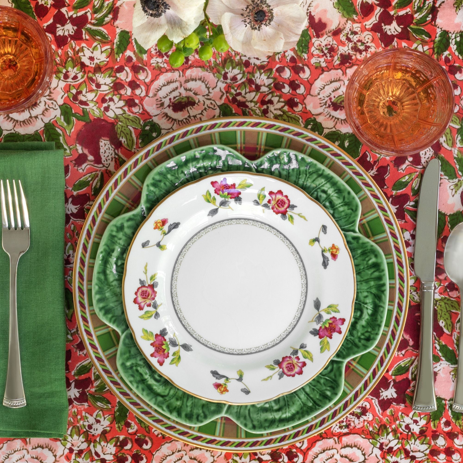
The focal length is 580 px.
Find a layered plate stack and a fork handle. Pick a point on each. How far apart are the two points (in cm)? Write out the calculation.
Layered plate stack: at (240, 285), depth ≈ 52.6 cm
Fork handle: at (13, 351), depth ≈ 51.5 cm
Difference across the image ≈ 21.2 cm
Depth difference = 52.6 − 51.5 = 1.1 cm
Distance = √(difference across the image² + depth difference²) = √(21.2² + 1.1²) = 21.2 cm
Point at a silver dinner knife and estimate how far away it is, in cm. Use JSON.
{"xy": [427, 283], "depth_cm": 53.2}
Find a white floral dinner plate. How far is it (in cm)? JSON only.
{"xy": [239, 288], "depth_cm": 52.6}
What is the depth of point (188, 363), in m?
0.518
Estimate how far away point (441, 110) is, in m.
0.525
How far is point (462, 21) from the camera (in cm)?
54.1
